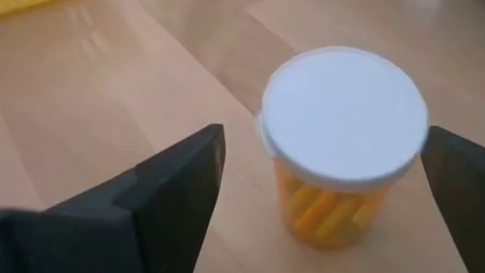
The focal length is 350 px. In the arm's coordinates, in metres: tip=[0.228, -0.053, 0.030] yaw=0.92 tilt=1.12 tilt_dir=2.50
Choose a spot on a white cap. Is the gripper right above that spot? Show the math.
White cap: pixel (342, 120)
Spot straight below the gripper: (326, 147)
Error right in the image: about 0.003 m
Error up in the image: about -0.004 m
Image right, in the arm's axes = (cos(yaw), sin(yaw)) = (cos(0.92), sin(0.92)) = (0.606, 0.796)
Image up, in the arm's axes = (-sin(yaw), cos(yaw)) = (-0.796, 0.606)
Move = error right * image right + error up * image up = 0.003 * (0.606, 0.796) + (-0.004) * (-0.796, 0.606) = (0.005, 0.000) m
New position = tip + move = (0.228, -0.053) + (0.005, 0.000) = (0.233, -0.053) m
Length of the move = sqrt(0.005^2 + 0.000^2) = 0.005 m
Lined up (within 0.02 m)? 0.005 < 0.02, so yes
